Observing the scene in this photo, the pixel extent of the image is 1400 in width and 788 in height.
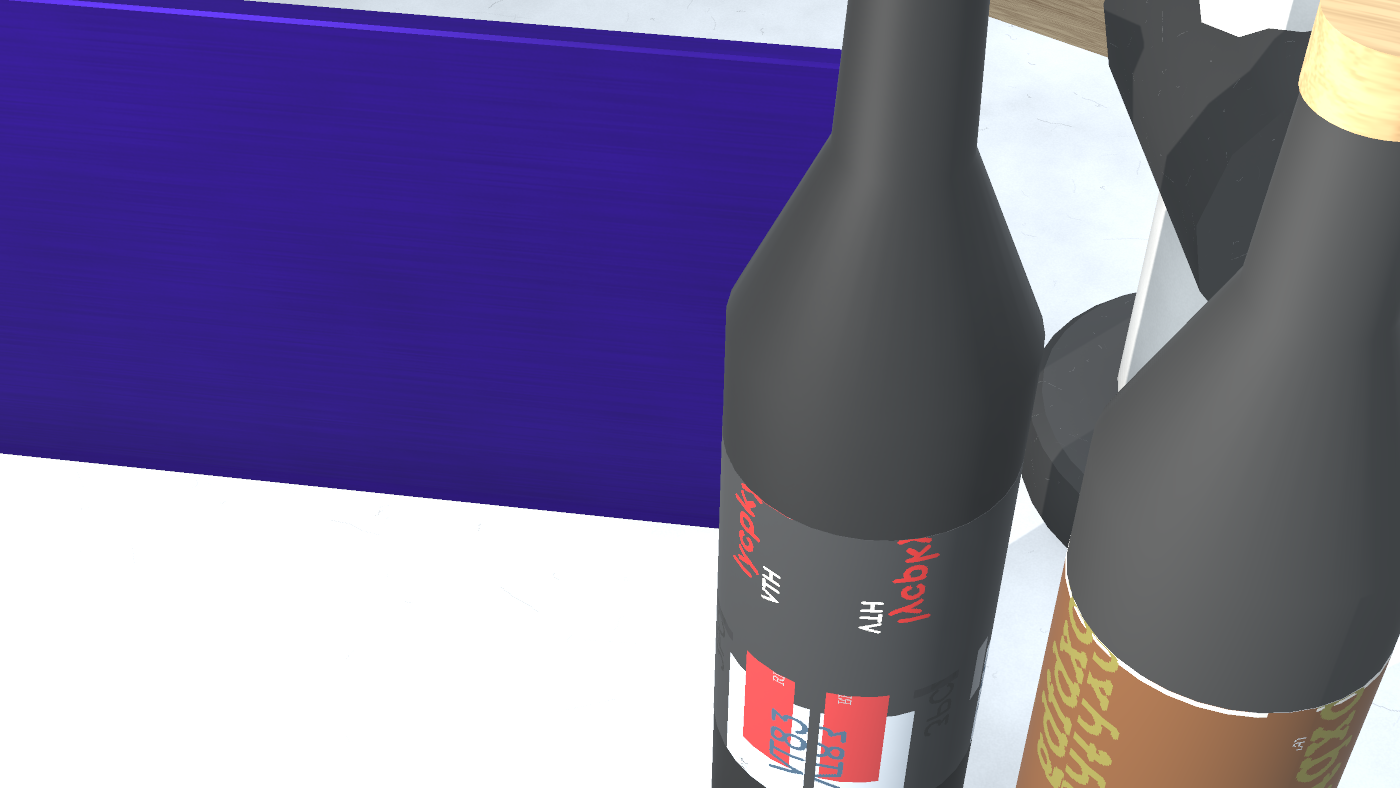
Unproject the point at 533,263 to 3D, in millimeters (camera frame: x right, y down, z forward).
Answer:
(-50, -39, 559)

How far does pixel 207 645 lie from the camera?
0.61 metres

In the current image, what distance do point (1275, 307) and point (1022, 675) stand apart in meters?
0.26

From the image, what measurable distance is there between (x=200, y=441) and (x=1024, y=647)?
0.29 meters

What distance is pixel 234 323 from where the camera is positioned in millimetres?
598

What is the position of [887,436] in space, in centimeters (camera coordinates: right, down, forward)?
(4.2, 1.0, 41.9)

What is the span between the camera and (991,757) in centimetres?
58.0

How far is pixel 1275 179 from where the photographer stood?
0.36 metres

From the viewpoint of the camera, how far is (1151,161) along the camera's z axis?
1.873 feet

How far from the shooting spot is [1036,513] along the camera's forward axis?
0.66 m

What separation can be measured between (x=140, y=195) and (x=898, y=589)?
0.862 ft

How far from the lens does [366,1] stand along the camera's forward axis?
903mm

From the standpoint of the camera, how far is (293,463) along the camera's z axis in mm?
651

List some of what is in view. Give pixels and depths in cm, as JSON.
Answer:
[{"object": "laptop", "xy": [386, 246], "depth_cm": 56.2}]

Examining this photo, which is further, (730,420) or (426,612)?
(426,612)

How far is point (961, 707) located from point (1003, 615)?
12.2 cm

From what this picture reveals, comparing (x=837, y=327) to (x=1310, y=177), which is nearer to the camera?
(x=1310, y=177)

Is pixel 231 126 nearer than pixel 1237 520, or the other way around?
pixel 1237 520
